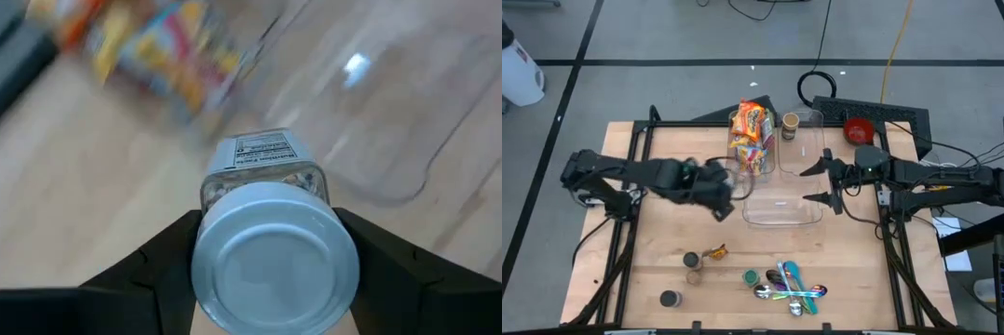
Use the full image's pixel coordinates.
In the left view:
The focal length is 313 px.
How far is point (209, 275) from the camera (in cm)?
7.8
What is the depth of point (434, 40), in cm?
34.9
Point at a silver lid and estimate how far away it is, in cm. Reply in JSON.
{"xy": [274, 260], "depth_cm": 7.6}
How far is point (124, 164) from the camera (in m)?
0.365
